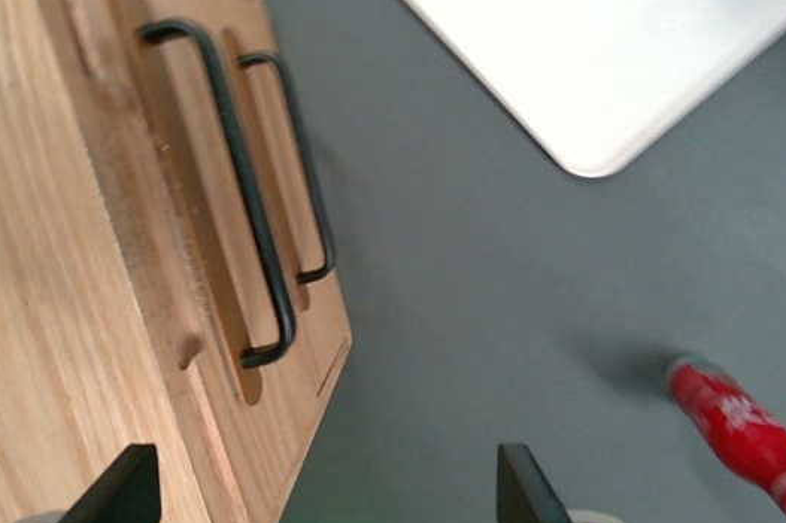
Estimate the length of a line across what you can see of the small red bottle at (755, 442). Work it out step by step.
True size: about 5.2 cm
Endpoints: (730, 468), (777, 421)
Size in the image = sqrt((777 - 730)^2 + (468 - 421)^2) = 66 px
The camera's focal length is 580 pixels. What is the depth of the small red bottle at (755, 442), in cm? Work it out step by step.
Distance from the camera = focal length * true size / size in the image = 580 * 5.2 / 66 = 45.7 cm
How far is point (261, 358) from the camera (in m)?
0.292
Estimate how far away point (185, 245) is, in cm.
26.5
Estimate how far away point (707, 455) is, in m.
0.558
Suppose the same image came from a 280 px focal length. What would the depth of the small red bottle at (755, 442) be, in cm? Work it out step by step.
Distance from the camera = focal length * true size / size in the image = 280 * 5.2 / 66 = 22.1 cm
